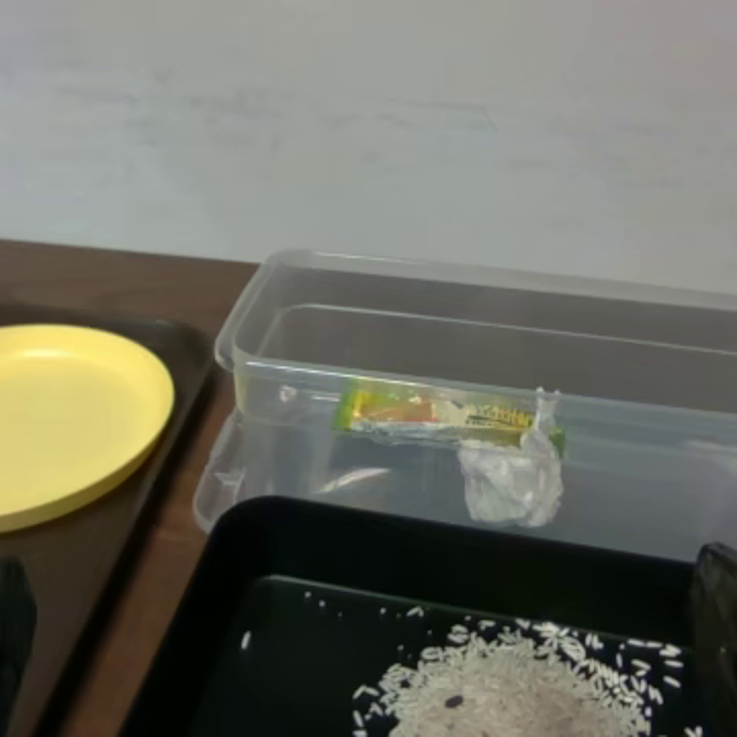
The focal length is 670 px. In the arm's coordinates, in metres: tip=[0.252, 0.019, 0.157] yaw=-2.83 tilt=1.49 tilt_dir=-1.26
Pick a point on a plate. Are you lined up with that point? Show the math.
Plate: pixel (5, 420)
Going straight down, the gripper lands: below the picture
Error right in the picture ≈ -0.192 m
Error up in the picture ≈ 0.249 m
Picture right, in the arm's axes = (cos(yaw), sin(yaw)) = (cos(-2.83), sin(-2.83)) = (-0.952, -0.307)
Picture up, in the arm's axes = (-sin(yaw), cos(yaw)) = (0.307, -0.952)
Move = error right · picture right + error up · picture up = -0.192 · (-0.952, -0.307) + 0.249 · (0.307, -0.952) = (0.259, -0.178) m
Target = tip + move = (0.252, 0.019) + (0.259, -0.178) = (0.511, -0.159) m
Length of the move = √(0.259² + (-0.178)²) = 0.314 m
Lined up (within 0.02 m)? 0.314 ≥ 0.02, so no
